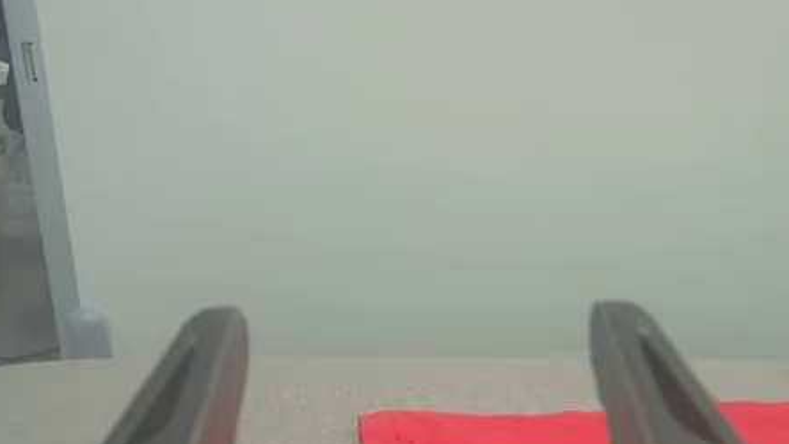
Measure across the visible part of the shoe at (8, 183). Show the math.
Real size ≈ 19.4 cm
Edge pixels: (2, 146), (18, 239)
Size in pixels = √((18 − 2)² + (239 − 146)²) = 94 px
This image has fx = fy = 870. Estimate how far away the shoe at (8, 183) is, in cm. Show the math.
Distance from the camera = focal length × real size ÷ size in pixels = 870 × 19.4 ÷ 94 = 179.6 cm
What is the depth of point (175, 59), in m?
0.761
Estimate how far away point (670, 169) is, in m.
0.785
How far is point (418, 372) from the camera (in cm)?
51.8
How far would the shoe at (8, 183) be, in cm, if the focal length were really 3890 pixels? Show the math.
Distance from the camera = focal length × real size ÷ size in pixels = 3890 × 19.4 ÷ 94 = 802.8 cm
